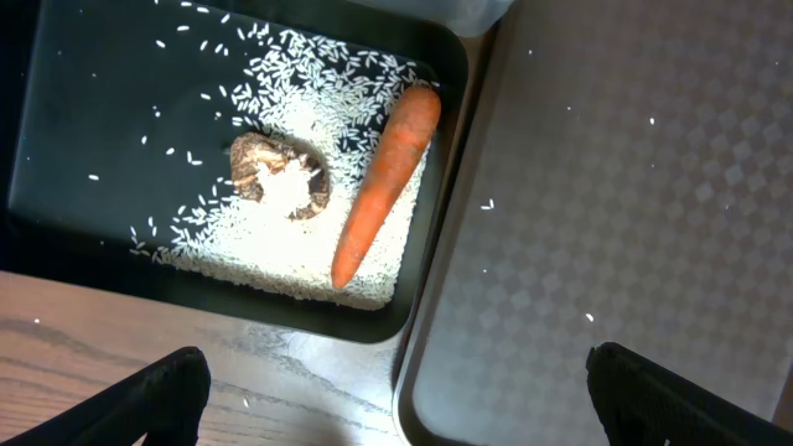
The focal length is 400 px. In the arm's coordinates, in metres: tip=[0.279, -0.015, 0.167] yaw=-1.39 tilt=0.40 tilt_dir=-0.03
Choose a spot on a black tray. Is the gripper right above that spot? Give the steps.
Black tray: pixel (74, 149)
Where the gripper would land: (375, 257)
Offset right in the image ≈ -0.189 m
Offset up in the image ≈ 0.069 m
Image right, in the arm's axes = (cos(yaw), sin(yaw)) = (cos(-1.39), sin(-1.39)) = (0.180, -0.984)
Image up, in the arm's axes = (-sin(yaw), cos(yaw)) = (0.984, 0.180)
Move = offset right × image right + offset up × image up = -0.189 × (0.180, -0.984) + 0.069 × (0.984, 0.180) = (0.034, 0.198) m
New position = tip + move = (0.279, -0.015) + (0.034, 0.198) = (0.313, 0.183) m
Length of the move = √(0.034² + 0.198²) = 0.201 m
Lined up (within 0.02 m)? 0.201 ≥ 0.02, so no
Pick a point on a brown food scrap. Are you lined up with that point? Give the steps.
Brown food scrap: pixel (249, 160)
Where the gripper would land: (375, 257)
Offset right in the image ≈ -0.074 m
Offset up in the image ≈ 0.060 m
Image right, in the arm's axes = (cos(yaw), sin(yaw)) = (cos(-1.39), sin(-1.39)) = (0.180, -0.984)
Image up, in the arm's axes = (-sin(yaw), cos(yaw)) = (0.984, 0.180)
Move = offset right × image right + offset up × image up = -0.074 × (0.180, -0.984) + 0.060 × (0.984, 0.180) = (0.046, 0.084) m
New position = tip + move = (0.279, -0.015) + (0.046, 0.084) = (0.325, 0.069) m
Length of the move = √(0.046² + 0.084²) = 0.096 m
Lined up (within 0.02 m)? 0.096 ≥ 0.02, so no
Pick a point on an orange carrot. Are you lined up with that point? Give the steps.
Orange carrot: pixel (384, 186)
Where the gripper would land: (375, 257)
Offset right in the image ≈ 0.004 m
Offset up in the image ≈ 0.046 m
Image right, in the arm's axes = (cos(yaw), sin(yaw)) = (cos(-1.39), sin(-1.39)) = (0.180, -0.984)
Image up, in the arm's axes = (-sin(yaw), cos(yaw)) = (0.984, 0.180)
Move = offset right × image right + offset up × image up = 0.004 × (0.180, -0.984) + 0.046 × (0.984, 0.180) = (0.046, 0.004) m
New position = tip + move = (0.279, -0.015) + (0.046, 0.004) = (0.325, -0.011) m
Length of the move = √(0.046² + 0.004²) = 0.046 m
Lined up (within 0.02 m)? 0.046 ≥ 0.02, so no
